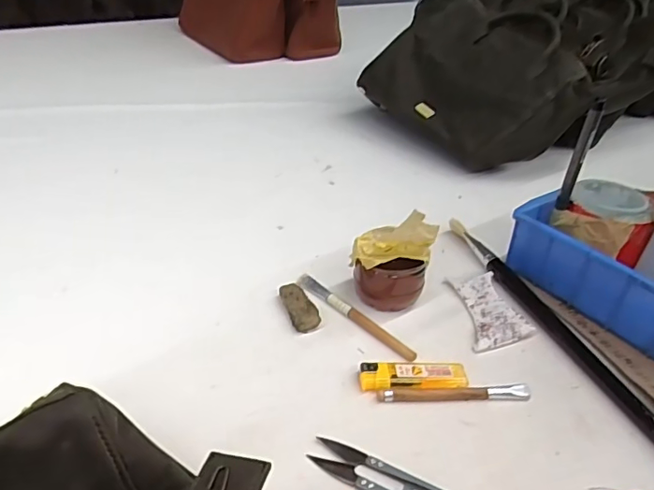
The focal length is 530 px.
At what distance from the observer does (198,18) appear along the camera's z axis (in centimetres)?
105.8

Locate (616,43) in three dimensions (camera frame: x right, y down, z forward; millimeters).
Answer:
(433, -302, 799)

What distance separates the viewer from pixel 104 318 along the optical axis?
1.418 feet

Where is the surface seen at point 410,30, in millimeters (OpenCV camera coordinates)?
(123, -316, 785)

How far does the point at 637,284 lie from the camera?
41.7 cm

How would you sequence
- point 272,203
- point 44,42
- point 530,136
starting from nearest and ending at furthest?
point 272,203
point 530,136
point 44,42

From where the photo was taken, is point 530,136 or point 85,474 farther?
point 530,136

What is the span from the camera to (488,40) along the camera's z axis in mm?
744

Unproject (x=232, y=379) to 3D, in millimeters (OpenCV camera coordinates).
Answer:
(-69, 98, 388)

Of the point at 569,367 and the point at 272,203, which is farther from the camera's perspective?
the point at 272,203

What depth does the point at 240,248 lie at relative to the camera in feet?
1.722

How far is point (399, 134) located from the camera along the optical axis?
2.447 feet

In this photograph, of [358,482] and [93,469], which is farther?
[358,482]

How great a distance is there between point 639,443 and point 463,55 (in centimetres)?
55.0

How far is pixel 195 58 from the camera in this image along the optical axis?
100.6 cm

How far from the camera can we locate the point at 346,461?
0.337 meters

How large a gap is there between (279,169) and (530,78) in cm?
34.8

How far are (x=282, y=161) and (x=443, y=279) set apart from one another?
11.53 inches

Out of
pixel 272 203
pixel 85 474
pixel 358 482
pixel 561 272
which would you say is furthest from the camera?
pixel 272 203

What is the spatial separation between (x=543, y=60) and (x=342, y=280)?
0.449 m

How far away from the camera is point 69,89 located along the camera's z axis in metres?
0.844

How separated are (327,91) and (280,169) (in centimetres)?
29.0

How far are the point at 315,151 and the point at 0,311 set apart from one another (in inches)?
16.53
